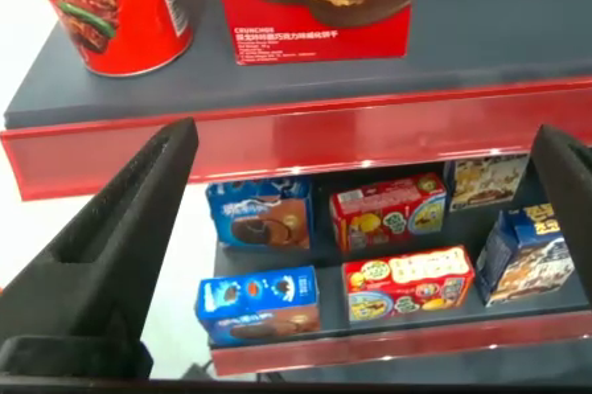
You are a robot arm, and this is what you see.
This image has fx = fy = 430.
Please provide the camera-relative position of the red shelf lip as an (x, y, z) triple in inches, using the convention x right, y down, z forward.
(9.7, 8.3, 21.1)
